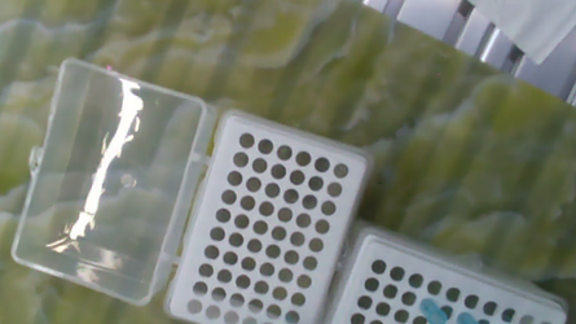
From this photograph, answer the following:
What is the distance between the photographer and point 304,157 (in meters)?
0.311

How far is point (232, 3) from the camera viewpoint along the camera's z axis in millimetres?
354

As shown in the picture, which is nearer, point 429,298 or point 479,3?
point 429,298

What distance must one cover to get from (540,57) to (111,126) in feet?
0.865

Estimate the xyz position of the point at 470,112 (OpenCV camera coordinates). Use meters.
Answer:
(0.111, -0.030, 0.364)

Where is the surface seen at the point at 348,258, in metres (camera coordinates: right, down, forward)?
(0.033, 0.053, 0.319)

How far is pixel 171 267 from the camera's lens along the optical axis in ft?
1.093

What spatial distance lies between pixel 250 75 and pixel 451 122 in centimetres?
12.6

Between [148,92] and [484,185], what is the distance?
0.215 meters

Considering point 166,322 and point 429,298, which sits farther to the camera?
point 166,322

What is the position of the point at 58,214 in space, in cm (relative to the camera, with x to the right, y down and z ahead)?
(-14.3, 3.3, 35.9)

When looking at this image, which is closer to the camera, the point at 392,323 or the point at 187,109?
the point at 392,323

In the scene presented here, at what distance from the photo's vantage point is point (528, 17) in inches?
14.30

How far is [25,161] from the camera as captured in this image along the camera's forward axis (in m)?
0.356

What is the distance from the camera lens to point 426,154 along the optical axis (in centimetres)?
36.5

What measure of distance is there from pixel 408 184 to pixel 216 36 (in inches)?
5.84

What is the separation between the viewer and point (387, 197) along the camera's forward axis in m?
0.366

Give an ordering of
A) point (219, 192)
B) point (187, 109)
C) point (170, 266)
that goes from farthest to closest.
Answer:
1. point (187, 109)
2. point (170, 266)
3. point (219, 192)

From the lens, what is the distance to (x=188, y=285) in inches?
12.16

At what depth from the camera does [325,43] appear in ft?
1.176

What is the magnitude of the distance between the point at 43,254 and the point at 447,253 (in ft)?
0.830

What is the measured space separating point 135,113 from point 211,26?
0.070 metres

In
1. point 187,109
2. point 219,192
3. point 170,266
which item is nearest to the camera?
point 219,192
